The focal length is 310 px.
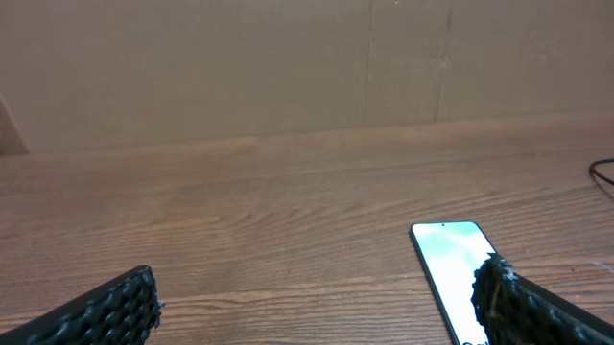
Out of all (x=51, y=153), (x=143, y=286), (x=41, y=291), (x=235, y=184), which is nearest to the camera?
(x=143, y=286)

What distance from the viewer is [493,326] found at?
0.283 feet

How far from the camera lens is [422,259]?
314mm

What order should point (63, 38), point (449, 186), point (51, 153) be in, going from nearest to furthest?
1. point (449, 186)
2. point (63, 38)
3. point (51, 153)

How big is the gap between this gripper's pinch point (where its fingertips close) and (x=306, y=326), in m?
0.193

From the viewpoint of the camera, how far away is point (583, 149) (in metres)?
0.499

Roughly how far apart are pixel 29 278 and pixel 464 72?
71.6 centimetres

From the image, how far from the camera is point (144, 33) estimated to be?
0.516 meters

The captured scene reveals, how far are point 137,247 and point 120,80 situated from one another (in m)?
0.344

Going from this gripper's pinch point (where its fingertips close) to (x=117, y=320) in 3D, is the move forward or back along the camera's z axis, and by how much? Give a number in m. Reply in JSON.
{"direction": "back", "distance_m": 0.020}

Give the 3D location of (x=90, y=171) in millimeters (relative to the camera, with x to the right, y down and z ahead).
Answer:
(-373, -4, 531)

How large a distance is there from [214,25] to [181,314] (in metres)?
0.448

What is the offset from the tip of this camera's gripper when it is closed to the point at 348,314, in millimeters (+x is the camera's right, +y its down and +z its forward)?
(37, 89, 175)

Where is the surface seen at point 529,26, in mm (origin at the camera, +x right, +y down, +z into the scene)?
(401, -267, 558)

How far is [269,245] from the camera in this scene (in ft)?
1.147

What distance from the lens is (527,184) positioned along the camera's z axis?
42.3cm

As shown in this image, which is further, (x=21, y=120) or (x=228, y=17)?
(x=21, y=120)

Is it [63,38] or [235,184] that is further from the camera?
[63,38]

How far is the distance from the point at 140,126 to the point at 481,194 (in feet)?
1.932

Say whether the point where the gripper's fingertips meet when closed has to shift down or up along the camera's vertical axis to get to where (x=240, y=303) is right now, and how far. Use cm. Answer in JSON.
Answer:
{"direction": "down", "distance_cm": 8.6}

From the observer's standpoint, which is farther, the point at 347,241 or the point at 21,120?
the point at 21,120

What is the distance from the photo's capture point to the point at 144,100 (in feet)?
1.864

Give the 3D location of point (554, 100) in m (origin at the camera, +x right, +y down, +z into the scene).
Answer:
(0.503, -0.150, 0.627)

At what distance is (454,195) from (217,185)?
33.3cm

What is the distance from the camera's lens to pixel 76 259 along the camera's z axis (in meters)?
0.347

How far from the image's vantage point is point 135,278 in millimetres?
83

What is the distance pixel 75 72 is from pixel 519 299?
680mm
